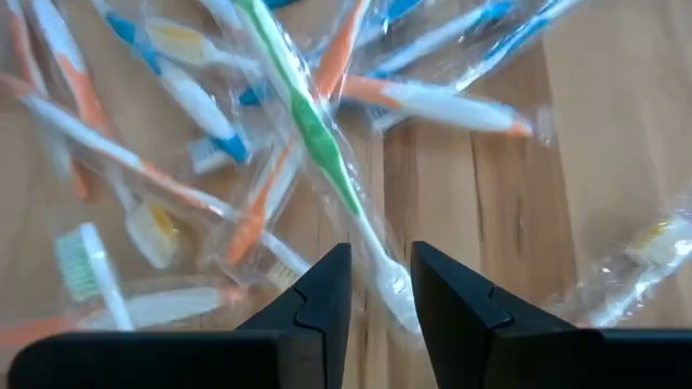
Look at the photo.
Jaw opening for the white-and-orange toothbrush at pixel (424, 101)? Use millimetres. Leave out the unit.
16

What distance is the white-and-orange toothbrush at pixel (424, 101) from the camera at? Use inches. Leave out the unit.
6.3

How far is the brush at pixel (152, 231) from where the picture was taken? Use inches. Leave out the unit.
6.2

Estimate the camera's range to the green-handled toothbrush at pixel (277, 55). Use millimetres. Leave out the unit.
150

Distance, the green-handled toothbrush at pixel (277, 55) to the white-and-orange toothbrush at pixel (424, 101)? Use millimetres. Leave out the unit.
68

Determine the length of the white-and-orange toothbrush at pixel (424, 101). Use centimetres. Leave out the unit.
9.0

